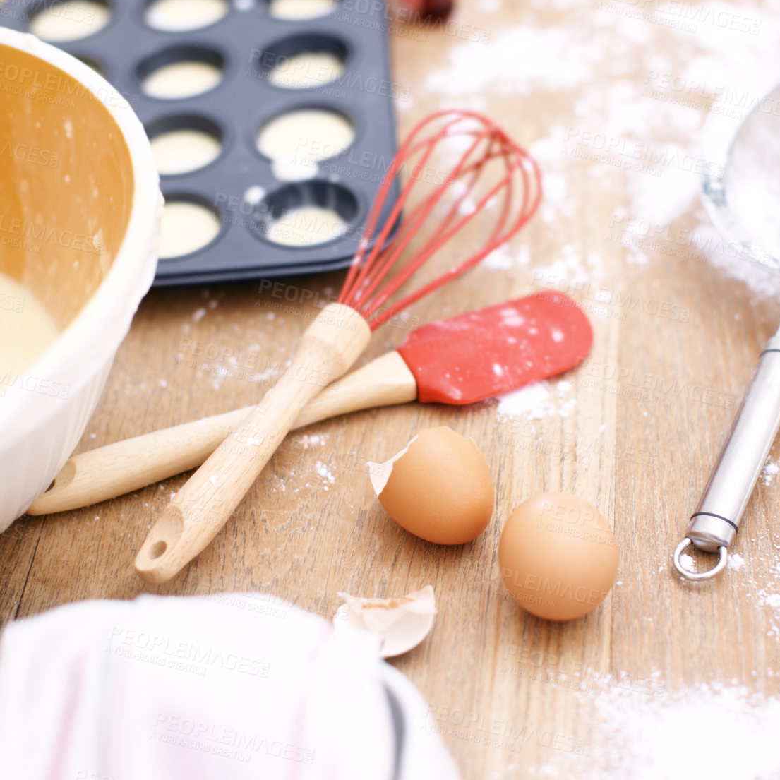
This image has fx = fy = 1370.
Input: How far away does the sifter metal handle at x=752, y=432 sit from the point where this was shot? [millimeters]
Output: Approx. 529 mm
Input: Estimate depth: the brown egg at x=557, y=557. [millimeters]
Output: Approx. 484 mm
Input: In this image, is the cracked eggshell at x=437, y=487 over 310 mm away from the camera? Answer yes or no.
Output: Yes
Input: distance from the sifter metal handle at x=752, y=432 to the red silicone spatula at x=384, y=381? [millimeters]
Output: Approx. 148 mm
